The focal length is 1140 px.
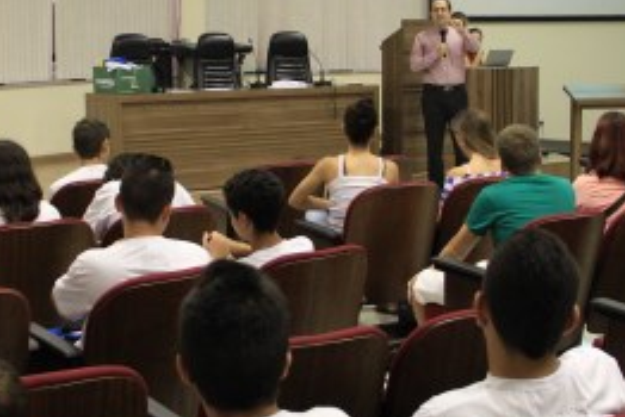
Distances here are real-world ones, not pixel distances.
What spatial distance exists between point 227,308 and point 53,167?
8.33 m

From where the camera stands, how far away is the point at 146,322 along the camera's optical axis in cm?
286

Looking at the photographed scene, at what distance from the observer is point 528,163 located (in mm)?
4123

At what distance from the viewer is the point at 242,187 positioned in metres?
3.24

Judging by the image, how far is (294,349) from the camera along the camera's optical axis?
2240 millimetres

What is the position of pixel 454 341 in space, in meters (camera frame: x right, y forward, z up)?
(0.30, 2.45, -0.28)

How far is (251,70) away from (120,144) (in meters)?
2.79

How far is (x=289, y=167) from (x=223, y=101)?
10.2 feet

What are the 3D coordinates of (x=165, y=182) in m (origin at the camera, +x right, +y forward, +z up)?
(-0.42, 3.23, 0.07)

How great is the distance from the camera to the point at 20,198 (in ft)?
12.5

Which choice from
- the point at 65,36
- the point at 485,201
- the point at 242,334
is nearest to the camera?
the point at 242,334

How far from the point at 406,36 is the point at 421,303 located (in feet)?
16.9

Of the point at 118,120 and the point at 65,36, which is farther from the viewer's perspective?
the point at 65,36

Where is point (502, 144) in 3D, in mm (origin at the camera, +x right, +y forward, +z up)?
(687, 4135, 234)

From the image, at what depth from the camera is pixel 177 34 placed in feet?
33.9

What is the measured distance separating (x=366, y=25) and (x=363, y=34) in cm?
9

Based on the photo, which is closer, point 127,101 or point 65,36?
point 127,101

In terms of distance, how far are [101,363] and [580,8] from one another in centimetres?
936

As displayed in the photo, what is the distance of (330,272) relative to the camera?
3.17 meters

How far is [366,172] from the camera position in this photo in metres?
4.81

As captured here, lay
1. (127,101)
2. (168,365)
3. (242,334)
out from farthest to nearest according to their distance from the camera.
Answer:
(127,101) → (168,365) → (242,334)

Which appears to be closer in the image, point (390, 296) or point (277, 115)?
point (390, 296)

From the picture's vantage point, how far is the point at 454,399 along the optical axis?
184 centimetres
